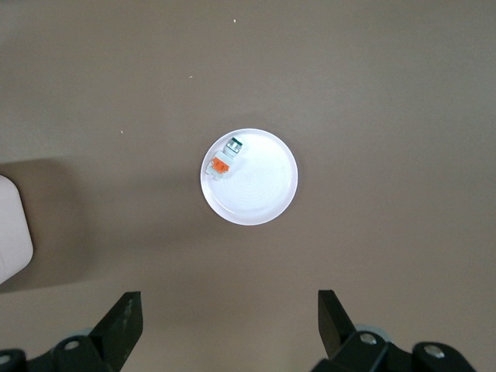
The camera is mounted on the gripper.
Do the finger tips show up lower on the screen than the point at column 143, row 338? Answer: No.
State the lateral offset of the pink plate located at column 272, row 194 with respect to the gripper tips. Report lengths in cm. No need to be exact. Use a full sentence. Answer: Measured sideways from the fingers, the position of the pink plate located at column 272, row 194 is 6 centimetres to the right.
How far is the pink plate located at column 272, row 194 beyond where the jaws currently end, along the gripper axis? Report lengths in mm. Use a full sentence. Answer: Projected onto the approach axis, the distance from the fingertips to the pink plate located at column 272, row 194 comes to 428 millimetres.
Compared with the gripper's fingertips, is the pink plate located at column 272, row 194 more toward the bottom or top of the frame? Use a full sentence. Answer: The pink plate located at column 272, row 194 is nearer the top of the frame than the gripper's fingertips.
